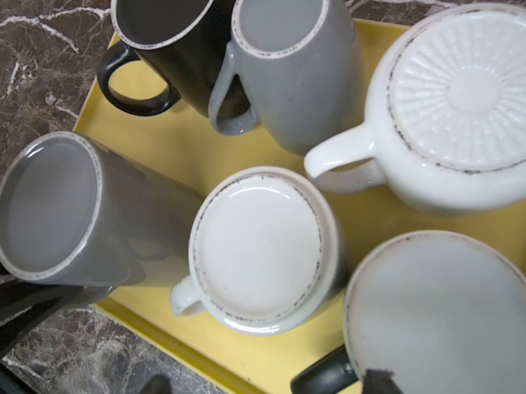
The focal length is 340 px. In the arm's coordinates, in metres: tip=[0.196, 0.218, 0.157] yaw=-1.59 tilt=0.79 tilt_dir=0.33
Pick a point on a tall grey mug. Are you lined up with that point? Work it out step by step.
Tall grey mug: at (51, 206)
Spot straight below the gripper: (335, 333)
Error right in the picture ≈ -0.132 m
Error up in the picture ≈ 0.066 m
Picture right, in the arm's axes = (cos(yaw), sin(yaw)) = (cos(-1.59), sin(-1.59)) = (-0.019, -1.000)
Picture up, in the arm's axes = (-sin(yaw), cos(yaw)) = (1.000, -0.019)
Move = error right · picture right + error up · picture up = -0.132 · (-0.019, -1.000) + 0.066 · (1.000, -0.019) = (0.069, 0.131) m
Target = tip + move = (0.196, 0.218) + (0.069, 0.131) = (0.265, 0.349) m
Distance to move = √(0.069² + 0.131²) = 0.148 m
Lined up (within 0.02 m)? 0.148 ≥ 0.02, so no
